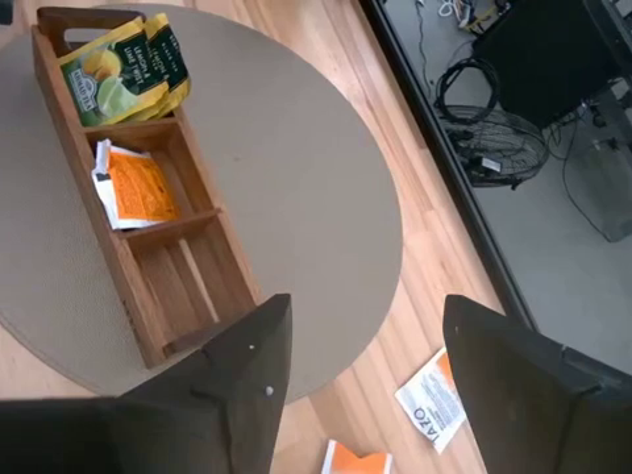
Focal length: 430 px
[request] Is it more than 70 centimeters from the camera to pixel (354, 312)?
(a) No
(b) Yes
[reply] a
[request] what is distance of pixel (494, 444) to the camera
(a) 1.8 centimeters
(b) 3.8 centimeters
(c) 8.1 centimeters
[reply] c
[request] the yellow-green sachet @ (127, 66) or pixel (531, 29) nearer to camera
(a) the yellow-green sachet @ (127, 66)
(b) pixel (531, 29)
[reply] a
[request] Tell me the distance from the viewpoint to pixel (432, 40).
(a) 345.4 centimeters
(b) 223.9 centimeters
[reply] b
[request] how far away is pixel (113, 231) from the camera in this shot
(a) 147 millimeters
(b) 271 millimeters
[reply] b
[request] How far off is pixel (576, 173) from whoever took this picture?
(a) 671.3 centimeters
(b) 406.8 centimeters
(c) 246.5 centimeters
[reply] c
